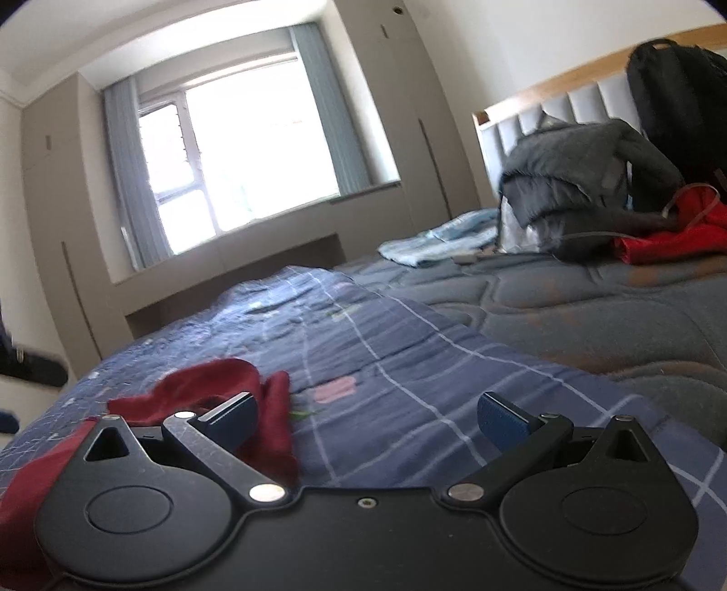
**Question:** For the point at x=250, y=356 and the point at x=111, y=111, whose distance to the camera is larger?
**Answer:** the point at x=111, y=111

**Question:** Report the depth value at the point at x=136, y=389.
**Answer:** around 530 millimeters

**Question:** Could you tell me how far apart the point at x=111, y=111 and the point at x=250, y=356 really are?
**Answer:** around 2701 millimeters

**Question:** what is distance of the point at x=490, y=375 to the camera
**Answer:** around 212 millimeters

**Question:** Nearer to camera: the point at x=91, y=412, or the point at x=236, y=296?
**Answer:** the point at x=91, y=412

**Question:** What distance is the point at x=600, y=117 from the camera at?
**Answer:** around 878 millimeters

**Question:** What distance separates the point at x=600, y=117 from the point at x=490, y=375?
**Answer:** around 1274 millimeters

